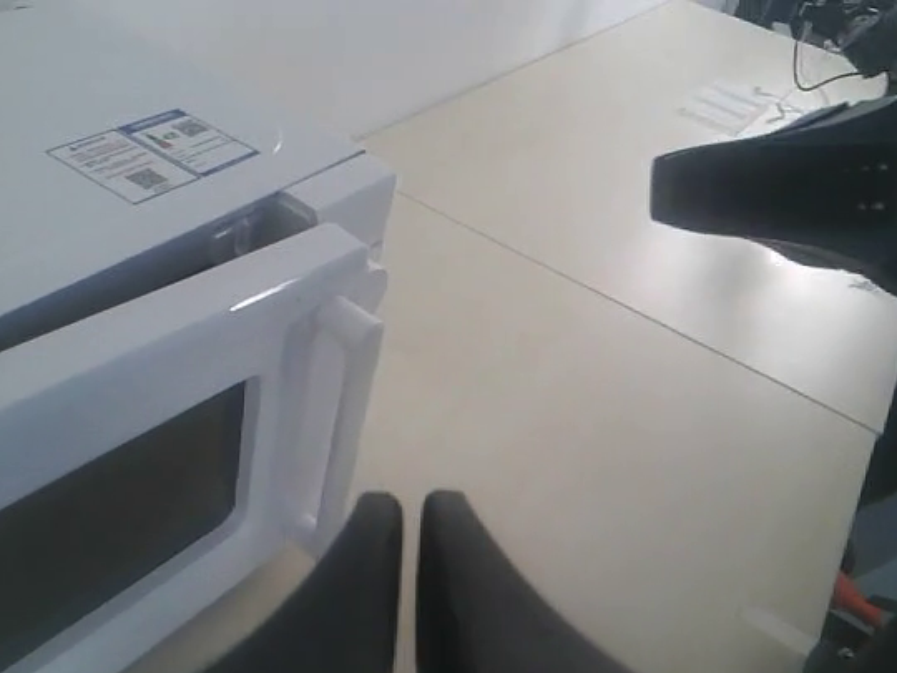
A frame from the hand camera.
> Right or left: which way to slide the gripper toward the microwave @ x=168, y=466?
left
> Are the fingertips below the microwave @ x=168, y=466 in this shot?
yes
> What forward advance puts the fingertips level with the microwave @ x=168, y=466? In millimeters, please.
254
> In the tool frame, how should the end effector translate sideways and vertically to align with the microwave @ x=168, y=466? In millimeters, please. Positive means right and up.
(-125, -115)
